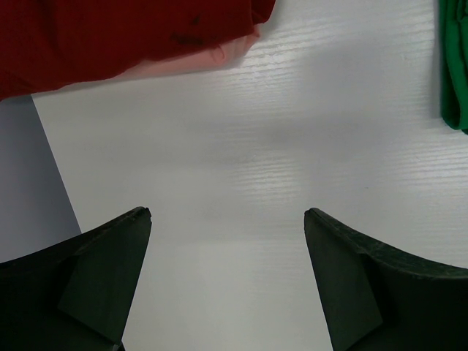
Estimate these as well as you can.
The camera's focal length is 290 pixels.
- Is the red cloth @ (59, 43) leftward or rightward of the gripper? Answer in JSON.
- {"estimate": "left"}
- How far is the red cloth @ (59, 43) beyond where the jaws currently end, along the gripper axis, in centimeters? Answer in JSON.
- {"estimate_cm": 9.2}
